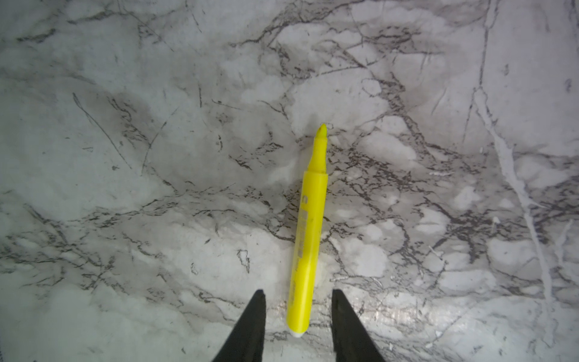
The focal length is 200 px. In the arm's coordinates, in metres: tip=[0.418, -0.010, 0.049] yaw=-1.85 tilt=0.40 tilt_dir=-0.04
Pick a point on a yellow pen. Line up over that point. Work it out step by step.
Yellow pen: pixel (308, 239)
Where the gripper would land: (300, 271)
Gap right in the image ≈ 0.005 m
Gap up in the image ≈ 0.018 m
Image right, in the arm's axes = (cos(yaw), sin(yaw)) = (cos(-1.85), sin(-1.85)) = (-0.276, -0.961)
Image up, in the arm's axes = (-sin(yaw), cos(yaw)) = (0.961, -0.276)
Move = gap right × image right + gap up × image up = 0.005 × (-0.276, -0.961) + 0.018 × (0.961, -0.276) = (0.016, -0.010) m
Target = tip + move = (0.418, -0.010) + (0.016, -0.010) = (0.434, -0.020) m
Length of the move = √(0.016² + (-0.010)²) = 0.019 m
Lined up to begin with (within 0.02 m)? 0.019 < 0.02, so yes
